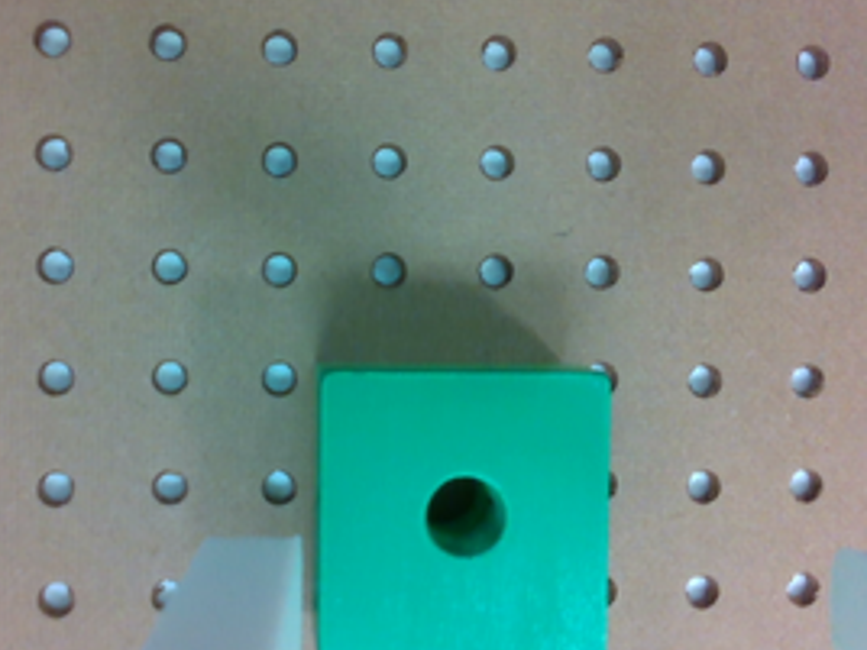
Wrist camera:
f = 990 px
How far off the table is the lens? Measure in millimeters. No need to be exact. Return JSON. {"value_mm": 230}
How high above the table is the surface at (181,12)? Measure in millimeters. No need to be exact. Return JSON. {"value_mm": 0}
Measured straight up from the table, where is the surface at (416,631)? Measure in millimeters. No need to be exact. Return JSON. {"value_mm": 31}
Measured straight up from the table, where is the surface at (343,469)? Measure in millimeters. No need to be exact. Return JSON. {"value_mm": 31}
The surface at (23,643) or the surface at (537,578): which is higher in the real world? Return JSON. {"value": "surface at (537,578)"}
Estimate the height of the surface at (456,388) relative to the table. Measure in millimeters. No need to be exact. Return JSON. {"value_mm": 31}
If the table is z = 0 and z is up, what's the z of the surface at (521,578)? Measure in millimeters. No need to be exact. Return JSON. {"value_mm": 31}
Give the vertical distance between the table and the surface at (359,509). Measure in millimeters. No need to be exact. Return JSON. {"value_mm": 32}
